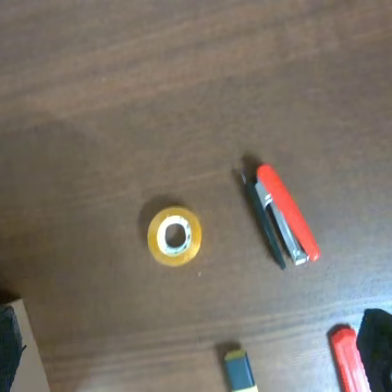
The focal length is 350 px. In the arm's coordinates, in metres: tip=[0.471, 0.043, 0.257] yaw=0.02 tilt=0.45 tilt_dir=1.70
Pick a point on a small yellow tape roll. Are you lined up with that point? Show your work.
Small yellow tape roll: at (174, 236)
Where the gripper would land: (207, 234)
Error right in the picture ≈ -0.033 m
Error up in the picture ≈ -0.003 m
Picture right, in the arm's axes = (cos(yaw), sin(yaw)) = (cos(0.02), sin(0.02)) = (1.000, 0.020)
Picture up, in the arm's axes = (-sin(yaw), cos(yaw)) = (-0.020, 1.000)
Move = error right * picture right + error up * picture up = -0.033 * (1.000, 0.020) + (-0.003) * (-0.020, 1.000) = (-0.033, -0.004) m
New position = tip + move = (0.471, 0.043) + (-0.033, -0.004) = (0.438, 0.039) m
Length of the move = sqrt((-0.033)^2 + (-0.004)^2) = 0.033 m
Lined up (within 0.02 m)? 0.033 >= 0.02, so no
